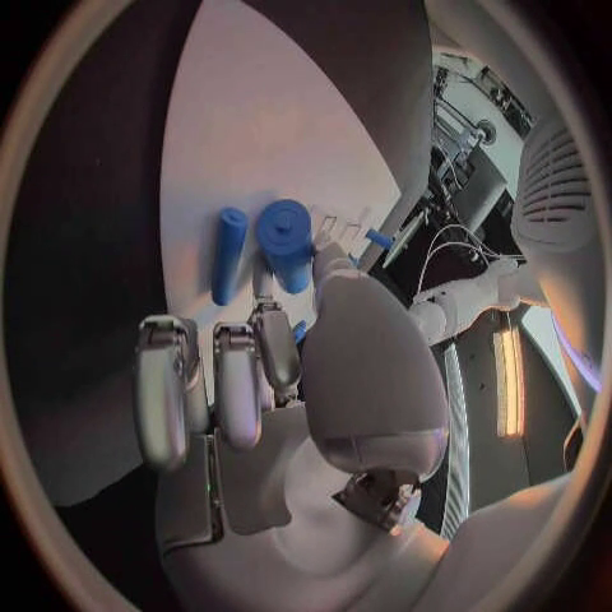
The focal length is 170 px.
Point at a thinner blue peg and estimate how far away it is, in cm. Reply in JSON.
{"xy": [230, 255], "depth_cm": 8.3}
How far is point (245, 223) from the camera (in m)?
0.079
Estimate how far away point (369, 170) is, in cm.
15.6
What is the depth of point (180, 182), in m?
0.055
